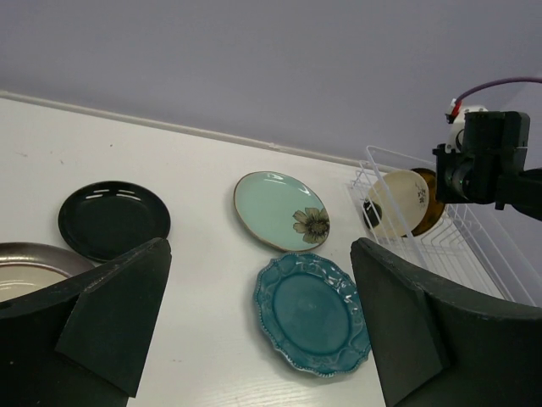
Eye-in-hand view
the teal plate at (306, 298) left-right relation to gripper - right
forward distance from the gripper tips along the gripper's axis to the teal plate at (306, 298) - 13.9 cm
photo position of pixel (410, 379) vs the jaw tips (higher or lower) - lower
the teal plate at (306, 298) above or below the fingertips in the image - below
